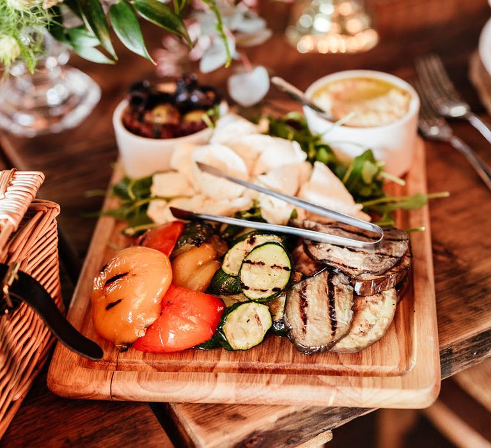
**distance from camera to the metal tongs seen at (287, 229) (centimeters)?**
It's roughly 64.4 centimeters from the lens.

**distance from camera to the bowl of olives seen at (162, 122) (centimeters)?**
It's roughly 76.1 centimeters from the lens.

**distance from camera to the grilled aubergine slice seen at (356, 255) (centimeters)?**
It's roughly 62.0 centimeters from the lens.

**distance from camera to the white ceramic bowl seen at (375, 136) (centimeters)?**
It's roughly 72.9 centimeters from the lens.

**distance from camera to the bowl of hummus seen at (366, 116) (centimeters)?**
It's roughly 74.7 centimeters from the lens.

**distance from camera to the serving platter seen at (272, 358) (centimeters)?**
It's roughly 61.4 centimeters from the lens.

